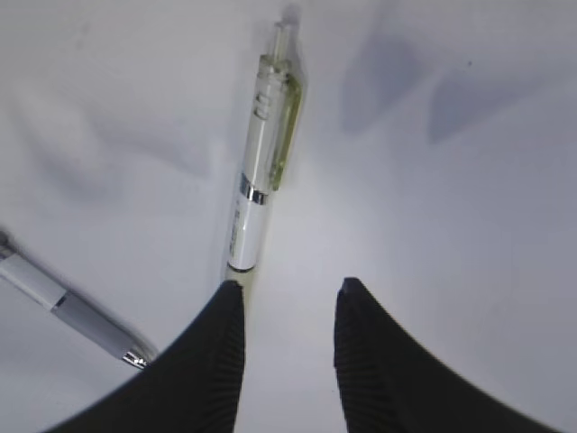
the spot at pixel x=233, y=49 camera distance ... 6.0 inches.
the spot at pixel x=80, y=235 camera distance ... 7.9 inches.
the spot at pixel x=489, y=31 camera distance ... 5.5 inches.
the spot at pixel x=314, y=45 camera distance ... 5.9 inches.
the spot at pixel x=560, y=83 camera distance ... 5.6 inches.
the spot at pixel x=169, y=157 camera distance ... 6.9 inches.
